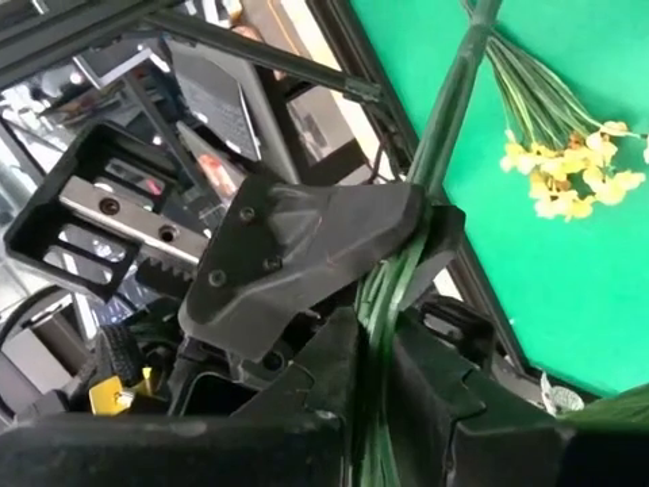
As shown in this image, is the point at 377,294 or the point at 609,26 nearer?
the point at 377,294

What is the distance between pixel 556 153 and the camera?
37.8 centimetres

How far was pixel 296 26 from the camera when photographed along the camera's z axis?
0.675m

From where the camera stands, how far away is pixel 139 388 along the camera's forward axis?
18.7cm

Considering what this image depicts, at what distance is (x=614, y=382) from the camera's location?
560 mm

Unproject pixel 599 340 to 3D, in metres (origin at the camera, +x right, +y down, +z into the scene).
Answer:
(0.342, 0.120, 0.534)

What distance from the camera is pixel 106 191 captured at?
0.146m

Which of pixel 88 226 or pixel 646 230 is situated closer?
pixel 88 226

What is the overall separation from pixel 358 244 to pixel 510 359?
2.428 feet

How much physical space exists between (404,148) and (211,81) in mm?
542

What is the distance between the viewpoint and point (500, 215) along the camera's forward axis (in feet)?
1.811

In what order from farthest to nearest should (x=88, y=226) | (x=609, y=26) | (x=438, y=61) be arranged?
1. (x=438, y=61)
2. (x=609, y=26)
3. (x=88, y=226)

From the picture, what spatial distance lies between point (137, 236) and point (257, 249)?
0.043m

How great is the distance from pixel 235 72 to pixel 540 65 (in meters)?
0.619

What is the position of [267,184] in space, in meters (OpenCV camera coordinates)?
(-0.019, -0.019, 0.146)

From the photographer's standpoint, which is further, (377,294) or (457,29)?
(457,29)

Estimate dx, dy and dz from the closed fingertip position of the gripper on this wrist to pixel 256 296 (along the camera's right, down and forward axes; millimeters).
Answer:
(-32, -5, 19)

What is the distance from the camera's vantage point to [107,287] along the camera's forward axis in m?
0.139

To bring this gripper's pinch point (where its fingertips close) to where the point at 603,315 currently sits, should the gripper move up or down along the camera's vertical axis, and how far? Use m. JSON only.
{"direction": "down", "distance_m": 0.065}

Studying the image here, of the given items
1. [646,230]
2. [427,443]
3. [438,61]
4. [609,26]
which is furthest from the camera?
[438,61]

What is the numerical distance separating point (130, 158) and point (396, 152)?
1.684 ft

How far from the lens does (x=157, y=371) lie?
0.194 m

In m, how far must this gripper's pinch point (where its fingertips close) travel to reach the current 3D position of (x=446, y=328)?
0.090

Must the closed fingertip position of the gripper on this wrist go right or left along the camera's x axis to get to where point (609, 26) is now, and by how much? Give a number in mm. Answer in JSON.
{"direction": "right", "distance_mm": 194}

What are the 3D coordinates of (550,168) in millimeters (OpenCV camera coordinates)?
(200, -66, 382)

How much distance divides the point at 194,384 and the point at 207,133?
3.633ft

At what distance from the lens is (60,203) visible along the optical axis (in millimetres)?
140
